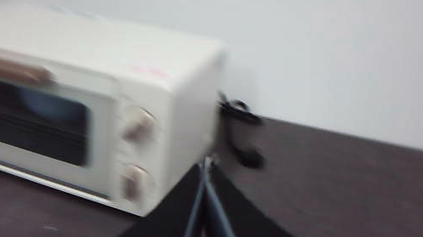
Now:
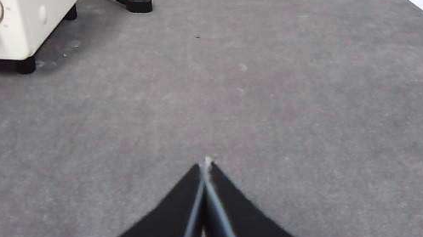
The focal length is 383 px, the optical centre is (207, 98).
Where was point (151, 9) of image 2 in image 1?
[261, 167]
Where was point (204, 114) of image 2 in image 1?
out of view
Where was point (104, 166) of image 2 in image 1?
out of view
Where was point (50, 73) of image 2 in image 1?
hidden
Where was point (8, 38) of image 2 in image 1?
[149, 203]
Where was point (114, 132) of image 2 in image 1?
out of view
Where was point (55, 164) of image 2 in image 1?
out of view
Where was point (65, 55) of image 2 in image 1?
hidden
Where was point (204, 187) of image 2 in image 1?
on the gripper
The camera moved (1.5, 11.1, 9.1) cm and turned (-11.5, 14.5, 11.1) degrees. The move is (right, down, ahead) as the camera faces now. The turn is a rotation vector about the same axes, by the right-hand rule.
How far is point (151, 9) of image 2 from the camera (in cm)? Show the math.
In image 1: (261, 167)
Lens distortion: small
Without the rotation = (261, 167) rotated by (11.5, -14.5, -11.1) degrees = (168, 87)
Disparity in y = 87 - 9 = 78 px
Pixels from centre = 87 - 98 = -11 px
Depth = (focal length × move down - pixels from centre × move ahead) / disparity = (383 × 11.1 - (-11) × 9.1) / 78 = (4251.3 - (-100.1)) / 78 = 4351.4 / 78 = 55.8 cm
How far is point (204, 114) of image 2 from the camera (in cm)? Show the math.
In image 1: out of view, so can't triangulate
Depth by eye ≈ 35.6 cm
